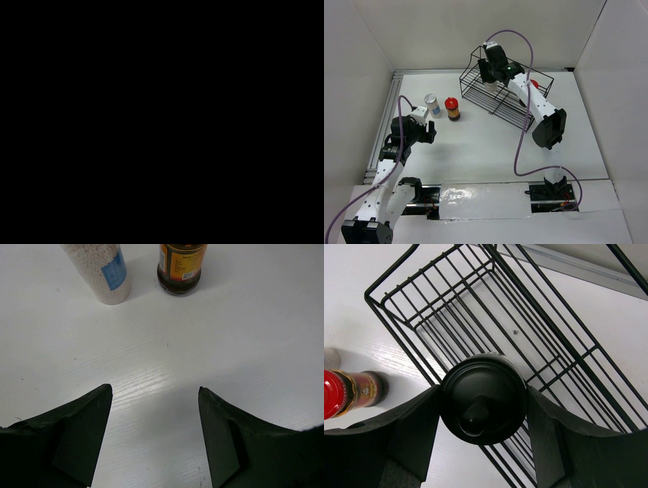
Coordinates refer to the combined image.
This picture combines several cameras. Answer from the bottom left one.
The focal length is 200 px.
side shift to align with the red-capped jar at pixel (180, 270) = Right: 0.027 metres
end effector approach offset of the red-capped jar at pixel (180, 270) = 0.170 metres
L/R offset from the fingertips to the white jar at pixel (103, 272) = Left: 0.063 metres
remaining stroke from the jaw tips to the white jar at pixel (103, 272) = 0.148 metres
